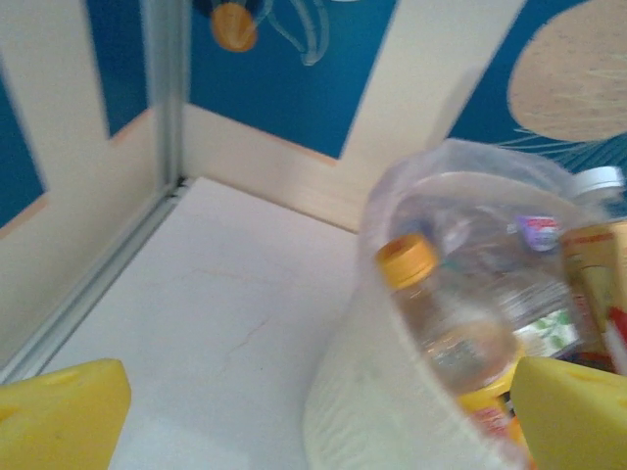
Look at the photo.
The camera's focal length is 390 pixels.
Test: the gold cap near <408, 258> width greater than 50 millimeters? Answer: no
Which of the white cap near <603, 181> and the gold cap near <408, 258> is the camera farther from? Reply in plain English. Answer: the white cap
